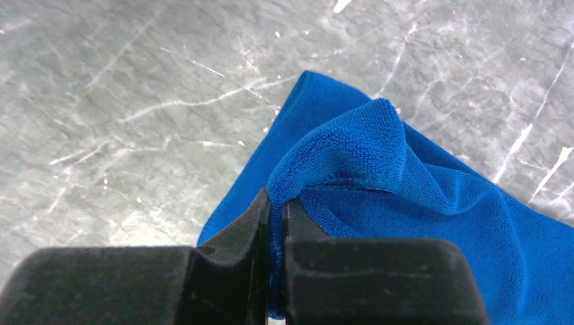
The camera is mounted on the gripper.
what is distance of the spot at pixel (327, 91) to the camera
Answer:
21.8 cm
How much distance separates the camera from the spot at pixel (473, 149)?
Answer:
24.1 cm
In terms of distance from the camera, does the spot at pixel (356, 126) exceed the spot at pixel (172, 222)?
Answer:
no
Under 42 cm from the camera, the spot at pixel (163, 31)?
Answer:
yes
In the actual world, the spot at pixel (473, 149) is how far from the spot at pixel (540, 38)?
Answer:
11.7 cm
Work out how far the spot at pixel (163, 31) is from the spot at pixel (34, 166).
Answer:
13.2 cm
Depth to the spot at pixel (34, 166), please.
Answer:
20.3 cm
